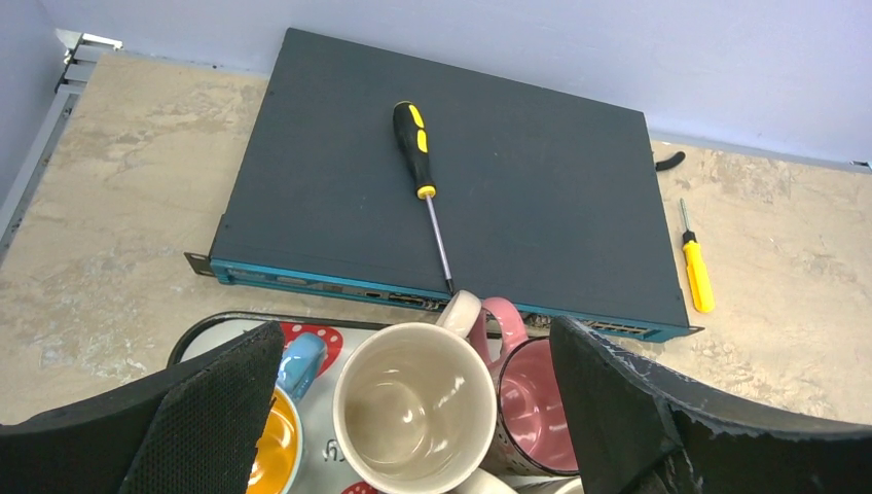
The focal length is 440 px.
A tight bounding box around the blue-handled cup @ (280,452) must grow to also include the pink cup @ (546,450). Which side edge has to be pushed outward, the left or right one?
Right.

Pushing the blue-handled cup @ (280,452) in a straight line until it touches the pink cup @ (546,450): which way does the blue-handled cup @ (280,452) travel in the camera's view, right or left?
Right.

